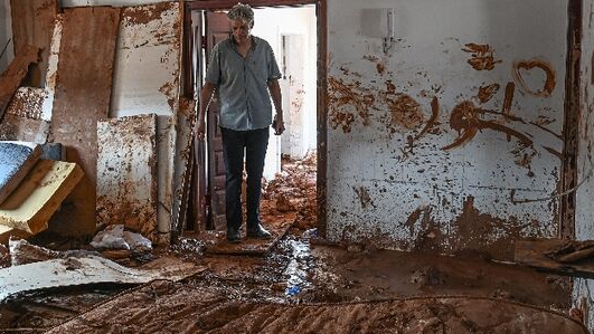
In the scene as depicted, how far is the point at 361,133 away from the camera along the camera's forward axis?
429 cm

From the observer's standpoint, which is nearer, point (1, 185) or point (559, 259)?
point (559, 259)

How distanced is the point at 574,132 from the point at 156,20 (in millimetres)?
3114

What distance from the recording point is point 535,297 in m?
3.52

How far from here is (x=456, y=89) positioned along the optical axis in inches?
158

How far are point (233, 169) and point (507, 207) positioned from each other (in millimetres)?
1938

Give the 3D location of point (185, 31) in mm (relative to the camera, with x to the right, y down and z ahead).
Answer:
(-887, -1072, 4617)

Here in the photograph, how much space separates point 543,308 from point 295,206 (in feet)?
13.0

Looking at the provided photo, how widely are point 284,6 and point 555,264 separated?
10.7 ft

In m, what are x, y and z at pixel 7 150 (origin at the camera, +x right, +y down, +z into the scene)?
(-2.26, -0.13, 4.53)

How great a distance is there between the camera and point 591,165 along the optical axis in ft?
7.74

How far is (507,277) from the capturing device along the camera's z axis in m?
3.81

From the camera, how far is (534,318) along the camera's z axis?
170 cm

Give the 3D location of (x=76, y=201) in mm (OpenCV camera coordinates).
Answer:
(-1802, 282, 4803)

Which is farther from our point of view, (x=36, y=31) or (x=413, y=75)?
(x=36, y=31)

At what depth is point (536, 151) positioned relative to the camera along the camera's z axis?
390 centimetres

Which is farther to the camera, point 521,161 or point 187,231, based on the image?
point 187,231

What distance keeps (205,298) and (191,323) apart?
264 mm

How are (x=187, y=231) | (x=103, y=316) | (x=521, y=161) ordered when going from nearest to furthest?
(x=103, y=316) < (x=521, y=161) < (x=187, y=231)

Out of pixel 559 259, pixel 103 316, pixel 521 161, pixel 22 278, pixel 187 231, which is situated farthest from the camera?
pixel 187 231

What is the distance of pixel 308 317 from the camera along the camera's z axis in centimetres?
208

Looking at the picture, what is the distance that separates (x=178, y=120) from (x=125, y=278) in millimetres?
1596

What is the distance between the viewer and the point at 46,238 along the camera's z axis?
4.77 metres
